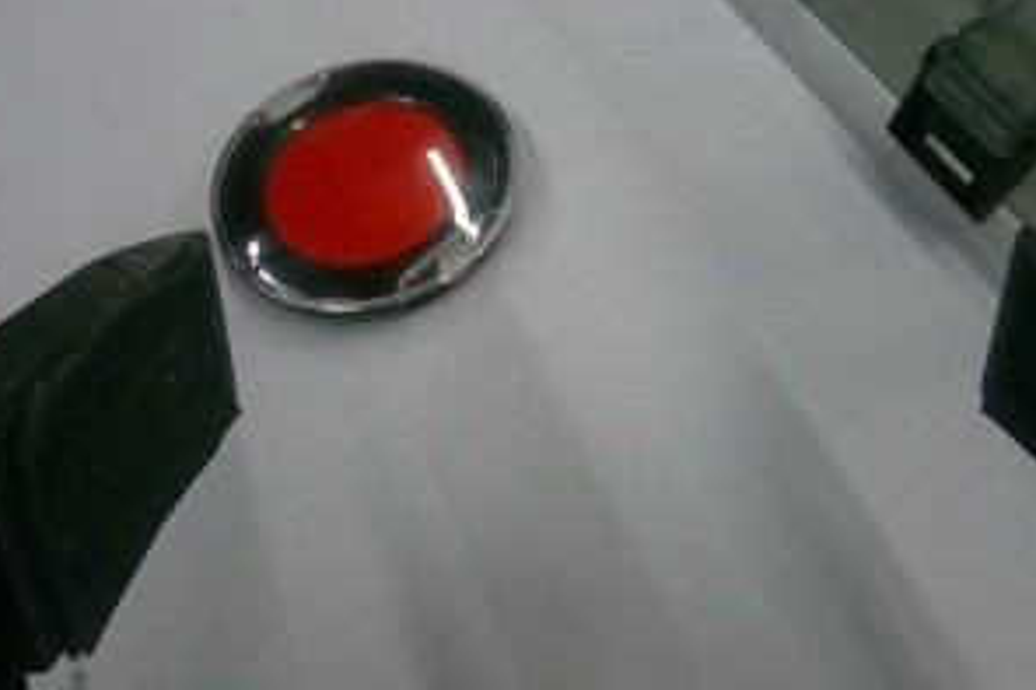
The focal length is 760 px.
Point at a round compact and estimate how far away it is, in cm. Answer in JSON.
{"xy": [369, 159], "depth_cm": 15.6}
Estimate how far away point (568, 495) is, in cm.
12.6
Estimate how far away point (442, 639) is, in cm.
11.6
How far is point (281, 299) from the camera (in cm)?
14.1
